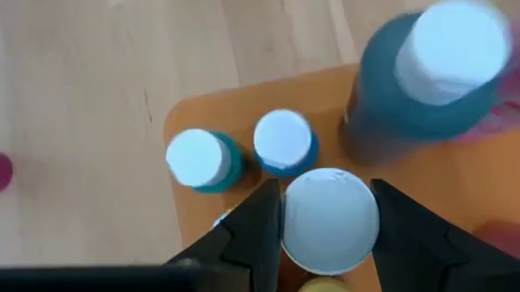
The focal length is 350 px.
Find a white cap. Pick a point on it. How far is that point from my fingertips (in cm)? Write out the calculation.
Where the fingertips would meet: pixel (327, 195), depth ≈ 10.9 cm
White cap: pixel (454, 53), depth ≈ 10.0 cm
Forward = object depth - fingertip depth = 10.0 - 10.9 = -0.9 cm
Right of the fingertips ≈ 3.6 cm
Down from the fingertips ≈ -4.2 cm
Distance = √(forward² + right² + down²) = √((-0.9)² + 3.6² + (-4.2)²) = 5.6 cm
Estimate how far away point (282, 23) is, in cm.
28.1
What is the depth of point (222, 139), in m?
0.186
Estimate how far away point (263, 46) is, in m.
0.279
